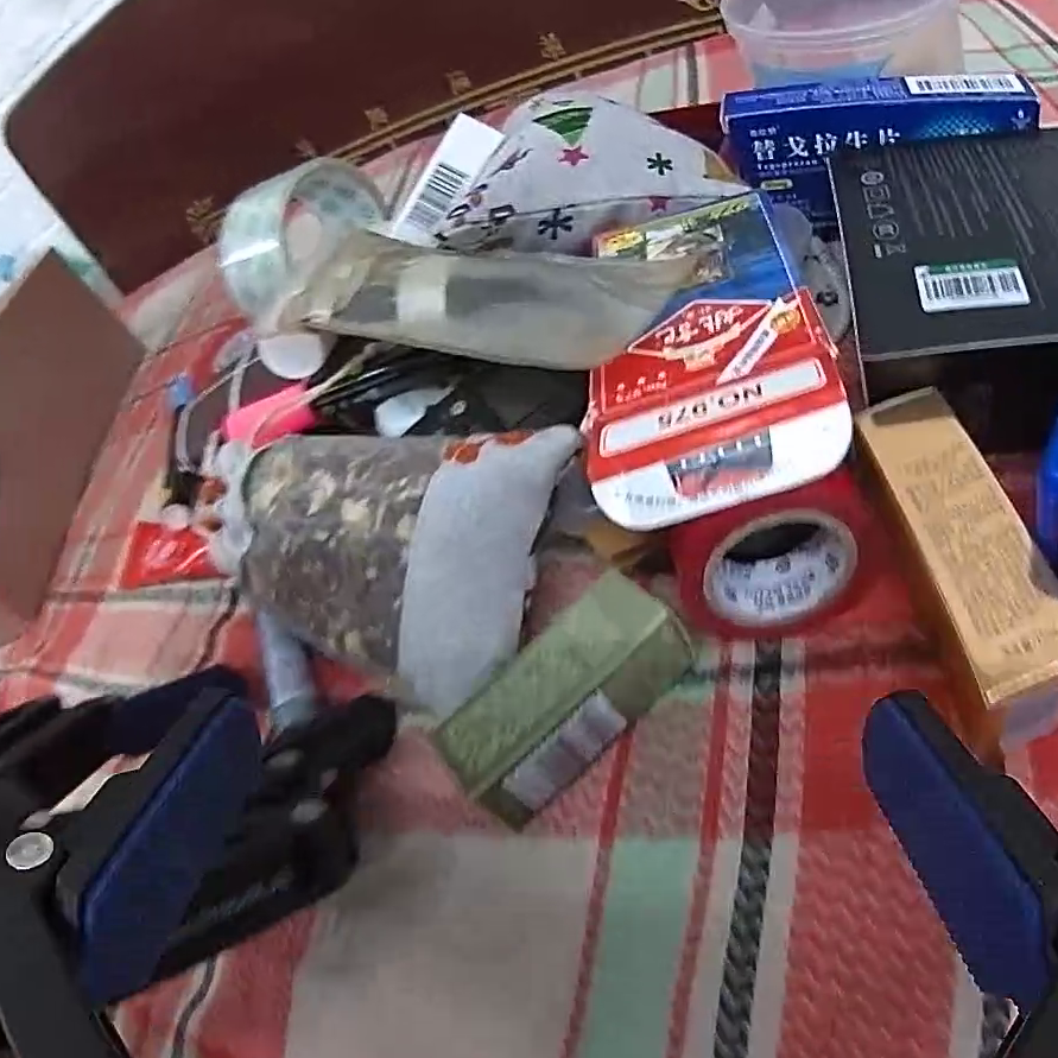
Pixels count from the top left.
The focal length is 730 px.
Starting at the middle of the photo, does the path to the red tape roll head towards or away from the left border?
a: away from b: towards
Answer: a
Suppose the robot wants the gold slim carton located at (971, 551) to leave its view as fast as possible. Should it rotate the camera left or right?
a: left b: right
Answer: a
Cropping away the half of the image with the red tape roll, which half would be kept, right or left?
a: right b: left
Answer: b
